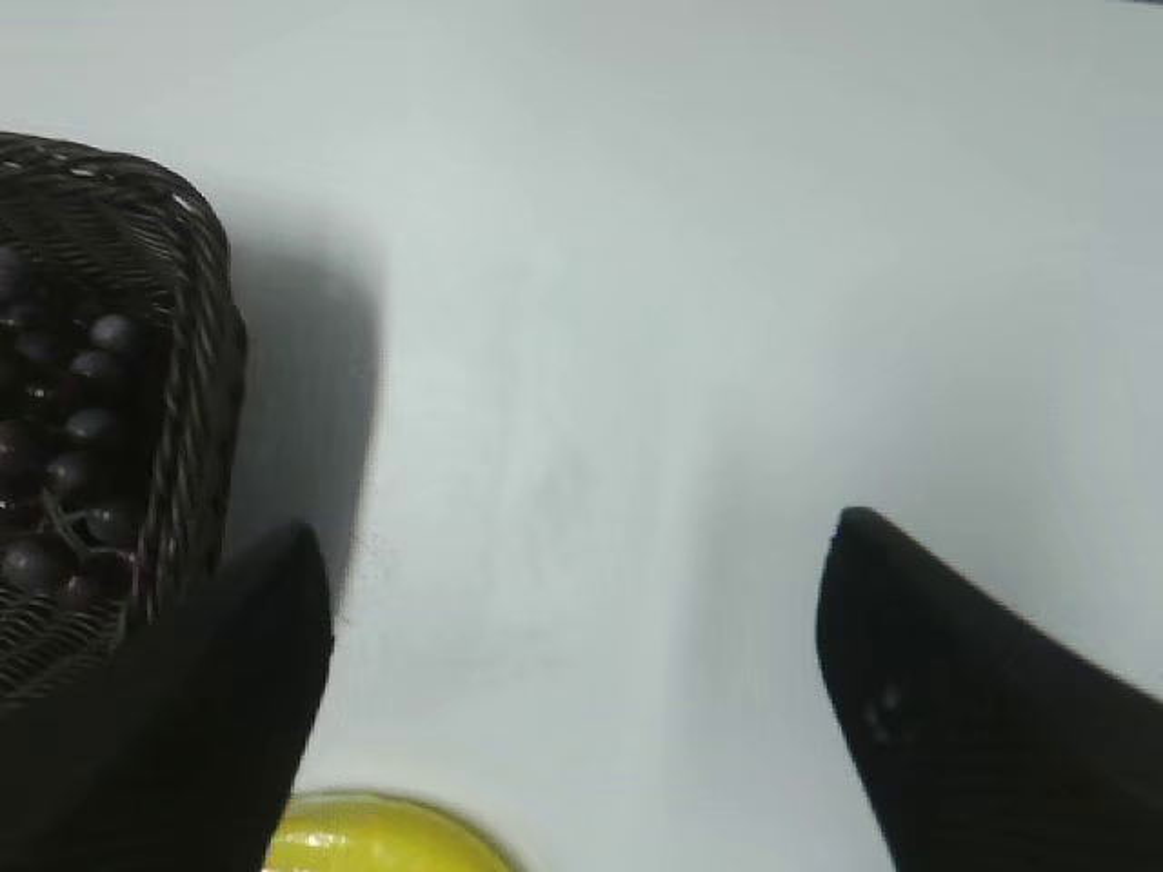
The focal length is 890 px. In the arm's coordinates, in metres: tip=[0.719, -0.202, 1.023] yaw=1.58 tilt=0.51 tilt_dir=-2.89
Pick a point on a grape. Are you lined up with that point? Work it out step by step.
Grape: pixel (39, 564)
Going straight down, the gripper lands at: (646, 507)
Gap right in the image ≈ -0.215 m
Gap up in the image ≈ -0.016 m
Image right, in the arm's axes = (cos(yaw), sin(yaw)) = (cos(1.58), sin(1.58)) = (-0.009, 1.000)
Image up, in the arm's axes = (-sin(yaw), cos(yaw)) = (-1.000, -0.009)
Move = gap right * image right + gap up * image up = -0.215 * (-0.009, 1.000) + (-0.016) * (-1.000, -0.009) = (0.018, -0.215) m
Target = tip + move = (0.719, -0.202) + (0.018, -0.215) = (0.737, -0.417) m
Distance to move = sqrt(0.018^2 + (-0.215)^2) = 0.216 m
Lined up (within 0.02 m)? 0.216 >= 0.02, so no
